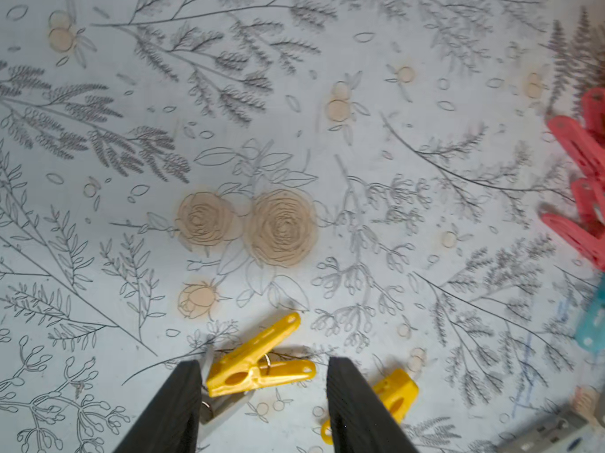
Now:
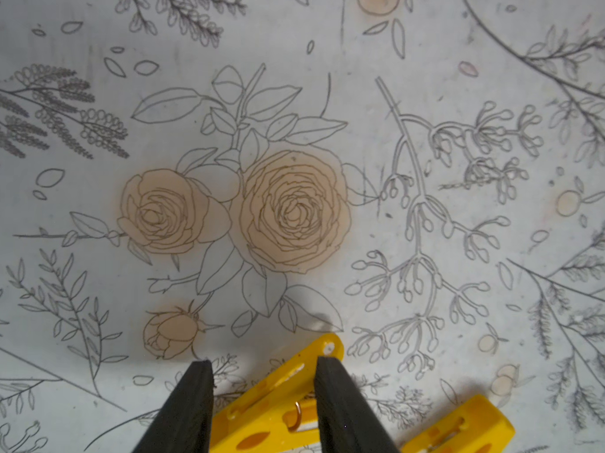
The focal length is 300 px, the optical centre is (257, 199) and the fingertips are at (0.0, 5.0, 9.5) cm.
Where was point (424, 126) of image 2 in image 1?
[362, 184]
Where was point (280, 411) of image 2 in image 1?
[255, 358]
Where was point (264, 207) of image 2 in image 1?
[265, 222]
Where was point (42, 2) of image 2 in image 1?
[156, 95]
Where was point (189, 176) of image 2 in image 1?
[222, 198]
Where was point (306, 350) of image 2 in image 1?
[279, 321]
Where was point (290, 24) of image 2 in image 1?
[289, 120]
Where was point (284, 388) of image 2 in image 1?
[260, 345]
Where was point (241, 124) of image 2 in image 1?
[256, 171]
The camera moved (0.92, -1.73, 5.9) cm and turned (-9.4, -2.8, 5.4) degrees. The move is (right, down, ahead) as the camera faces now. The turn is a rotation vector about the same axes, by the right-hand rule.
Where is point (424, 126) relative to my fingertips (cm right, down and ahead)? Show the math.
Match in image 1: (362, 184)
Lens distortion: small
With the camera's turn undone = (362, 184) rotated by (9.4, 2.8, -5.4) degrees = (377, 122)
Shift in x = 377 - 424 = -47 px
Pixels from centre = 377 - 257 = 120 px
Depth = (focal length · move right - pixels from centre · move ahead) / shift = (300 · 0.92 - 120 · 5.9) / (-47) = (276 - 708) / (-47) = -432 / (-47) = 9.2 cm
Right of the camera = (x - centre x) · depth / focal length = (424 - 257) · 9.2 / 300 = 5.1 cm
Down from the camera = (y - centre y) · depth / focal length = (126 - 199) · 9.2 / 300 = -2.2 cm
From the fingertips = (right, down, depth) - fingertips = (5.1, -2.2, 9.2) - (0.0, 5.0, 9.5) = (5.1, -7.2, -0.3) cm
Between the fingers? no
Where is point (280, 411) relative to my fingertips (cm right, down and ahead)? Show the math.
Match in image 1: (255, 358)
Lens distortion: small
With the camera's turn undone = (255, 358) rotated by (9.4, 2.8, -5.4) degrees = (281, 299)
Shift in y = 299 - 411 = -112 px
Pixels from centre = 299 - 199 = 100 px
Depth = (focal length · move down - pixels from centre · move ahead) / shift = (300 · (-1.73) - 100 · 5.9) / (-112) = (-519 - 590) / (-112) = -1109 / (-112) = 9.9 cm
Right of the camera ≈ 0.8 cm
Down from the camera ≈ 6.5 cm
From the fingertips = (right, down, depth) - fingertips = (0.8, 6.5, 9.9) - (0.0, 5.0, 9.5) = (0.8, 1.5, 0.4) cm
Between the fingers? maybe
